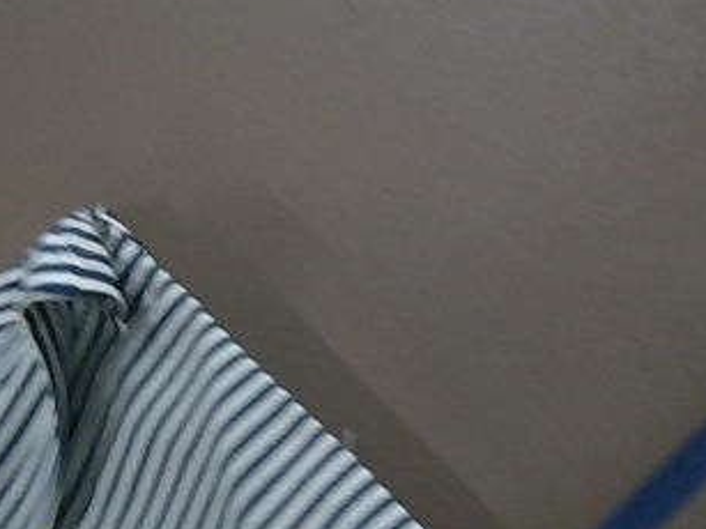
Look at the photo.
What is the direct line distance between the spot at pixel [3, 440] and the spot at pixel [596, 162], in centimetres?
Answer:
18.6 centimetres
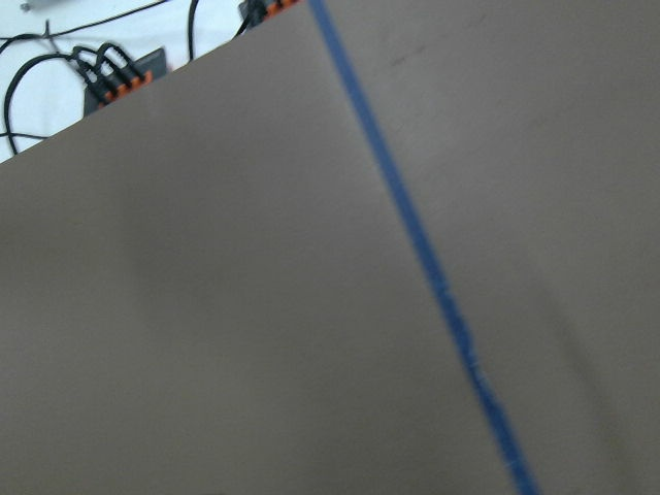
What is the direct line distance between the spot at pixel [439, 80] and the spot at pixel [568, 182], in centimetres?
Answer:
10.1 centimetres
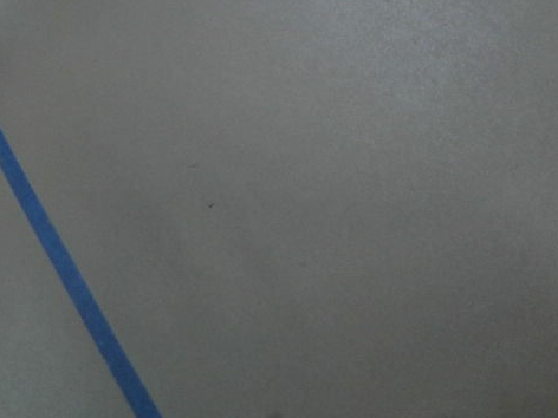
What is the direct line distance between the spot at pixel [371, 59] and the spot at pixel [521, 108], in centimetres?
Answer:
6.9 centimetres
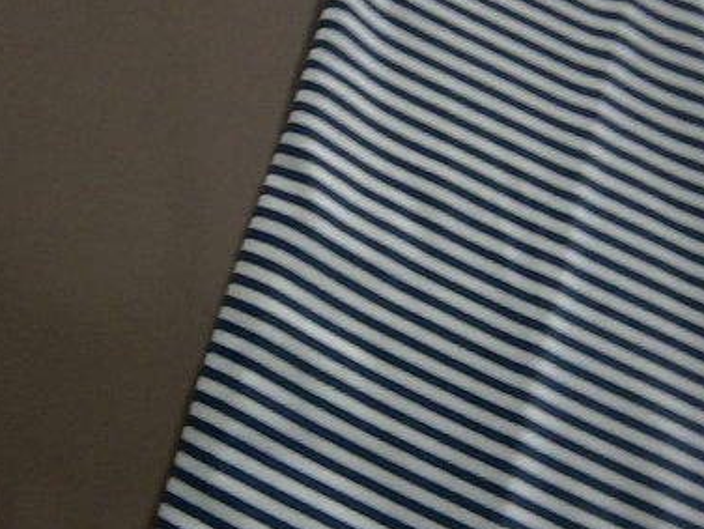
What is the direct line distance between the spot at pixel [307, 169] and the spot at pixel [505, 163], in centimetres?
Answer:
5.6 centimetres
